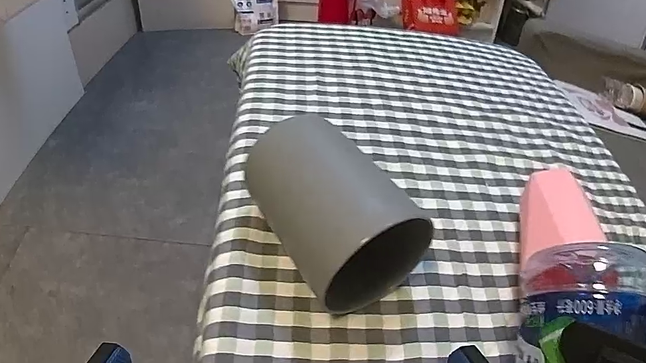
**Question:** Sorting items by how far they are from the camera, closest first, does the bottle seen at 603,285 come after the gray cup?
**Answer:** no

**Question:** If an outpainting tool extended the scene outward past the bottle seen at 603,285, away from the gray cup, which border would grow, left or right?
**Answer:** right

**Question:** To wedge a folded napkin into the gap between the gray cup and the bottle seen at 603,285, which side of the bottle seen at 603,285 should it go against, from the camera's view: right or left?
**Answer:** left

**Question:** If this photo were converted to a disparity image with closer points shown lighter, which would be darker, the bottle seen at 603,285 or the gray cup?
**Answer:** the gray cup

